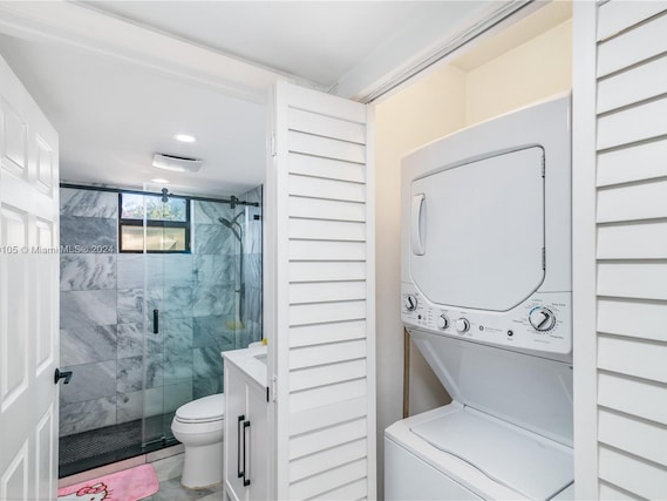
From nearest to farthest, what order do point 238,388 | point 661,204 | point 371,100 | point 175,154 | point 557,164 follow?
point 661,204
point 557,164
point 371,100
point 238,388
point 175,154

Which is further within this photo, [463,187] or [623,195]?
[463,187]

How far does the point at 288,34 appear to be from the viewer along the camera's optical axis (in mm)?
1116

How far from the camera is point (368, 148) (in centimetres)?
137

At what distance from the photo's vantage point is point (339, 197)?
130 centimetres

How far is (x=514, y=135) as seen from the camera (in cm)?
102

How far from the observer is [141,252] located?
3.26 meters

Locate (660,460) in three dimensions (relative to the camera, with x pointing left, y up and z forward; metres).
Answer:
(-0.60, -0.39, 0.61)

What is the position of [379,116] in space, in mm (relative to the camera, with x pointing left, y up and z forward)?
(-224, 650, 1623)

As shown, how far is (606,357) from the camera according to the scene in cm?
68

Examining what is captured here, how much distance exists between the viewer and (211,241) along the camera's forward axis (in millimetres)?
3194

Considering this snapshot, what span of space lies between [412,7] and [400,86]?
272mm

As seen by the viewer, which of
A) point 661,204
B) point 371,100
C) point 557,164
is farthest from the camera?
point 371,100

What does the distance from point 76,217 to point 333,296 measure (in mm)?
2975

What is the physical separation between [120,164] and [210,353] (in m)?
1.82

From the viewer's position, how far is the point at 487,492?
3.16 feet

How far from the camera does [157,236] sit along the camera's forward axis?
2991 mm

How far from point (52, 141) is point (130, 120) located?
1.40 feet

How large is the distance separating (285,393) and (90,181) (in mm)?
3096

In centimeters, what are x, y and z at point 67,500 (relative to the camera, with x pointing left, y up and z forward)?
(171, -161, 218)

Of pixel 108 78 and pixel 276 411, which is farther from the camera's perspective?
pixel 108 78

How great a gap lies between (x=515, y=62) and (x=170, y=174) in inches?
105
